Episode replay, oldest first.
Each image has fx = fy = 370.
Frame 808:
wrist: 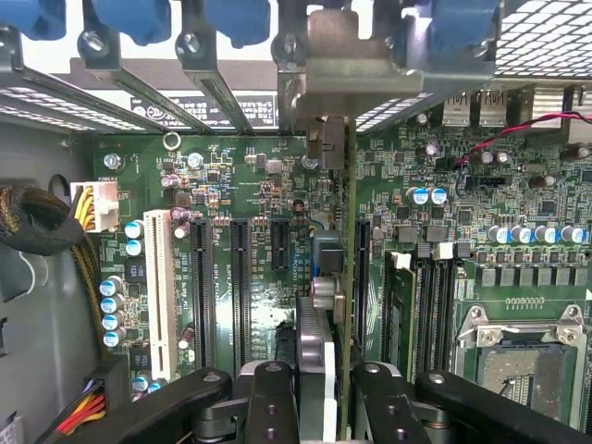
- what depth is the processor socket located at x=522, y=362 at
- Close to 20.2 cm.
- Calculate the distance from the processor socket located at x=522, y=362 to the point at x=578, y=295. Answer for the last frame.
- Approximately 4.9 cm.
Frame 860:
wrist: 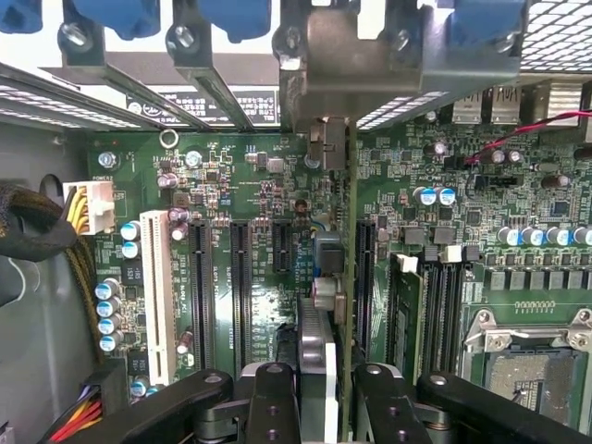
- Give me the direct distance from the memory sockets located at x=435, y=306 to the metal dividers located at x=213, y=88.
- I get 15.6 cm.
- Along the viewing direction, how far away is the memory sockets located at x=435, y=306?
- Maybe 18.9 cm.
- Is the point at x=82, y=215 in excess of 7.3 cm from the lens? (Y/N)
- Y
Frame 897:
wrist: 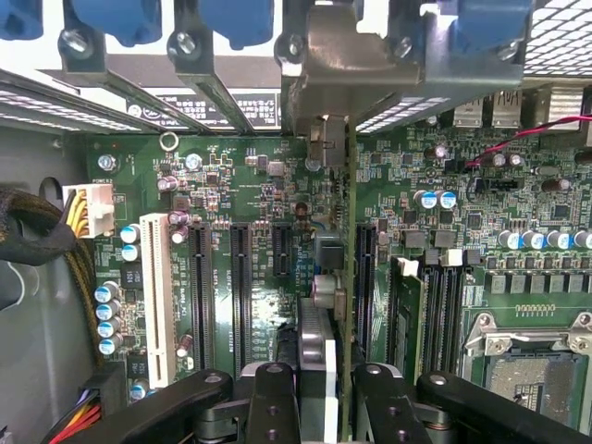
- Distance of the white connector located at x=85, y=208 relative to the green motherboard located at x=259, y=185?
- 7.7 cm
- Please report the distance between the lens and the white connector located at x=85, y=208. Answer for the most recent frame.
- 15.5 cm from the camera.
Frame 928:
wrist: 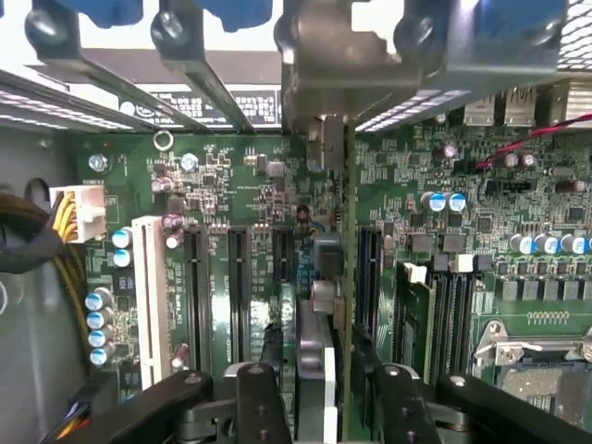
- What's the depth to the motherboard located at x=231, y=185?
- It's about 16.9 cm away.
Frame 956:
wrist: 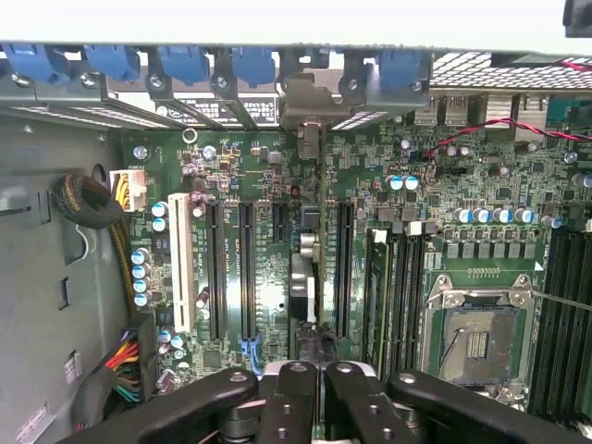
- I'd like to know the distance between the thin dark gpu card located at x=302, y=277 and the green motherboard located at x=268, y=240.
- About 6.5 cm apart.
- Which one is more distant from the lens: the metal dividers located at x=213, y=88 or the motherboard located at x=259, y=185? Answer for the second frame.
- The motherboard, it's more distant.
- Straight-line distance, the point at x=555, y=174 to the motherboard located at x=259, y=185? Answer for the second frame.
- Just about 15.0 cm.
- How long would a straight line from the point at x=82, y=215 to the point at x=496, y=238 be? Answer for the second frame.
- I'd say 19.8 cm.
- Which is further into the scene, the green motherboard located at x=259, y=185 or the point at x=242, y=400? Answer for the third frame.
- It would be the green motherboard located at x=259, y=185.
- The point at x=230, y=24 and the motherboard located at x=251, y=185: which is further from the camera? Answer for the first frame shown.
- It's the motherboard located at x=251, y=185.
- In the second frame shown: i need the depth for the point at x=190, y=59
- It's about 7.0 cm away.
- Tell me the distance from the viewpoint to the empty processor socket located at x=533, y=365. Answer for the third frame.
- 19.5 cm from the camera.
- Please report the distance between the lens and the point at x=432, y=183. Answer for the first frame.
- It's roughly 19.0 cm from the lens.
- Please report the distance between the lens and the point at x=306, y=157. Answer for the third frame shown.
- I'd say 17.8 cm.
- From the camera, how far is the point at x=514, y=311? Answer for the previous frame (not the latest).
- Somewhere near 18.3 cm.
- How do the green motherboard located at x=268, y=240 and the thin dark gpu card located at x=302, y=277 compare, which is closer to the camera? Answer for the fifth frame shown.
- The thin dark gpu card is closer.
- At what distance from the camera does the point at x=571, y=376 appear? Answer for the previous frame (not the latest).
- 18.7 cm, roughly.
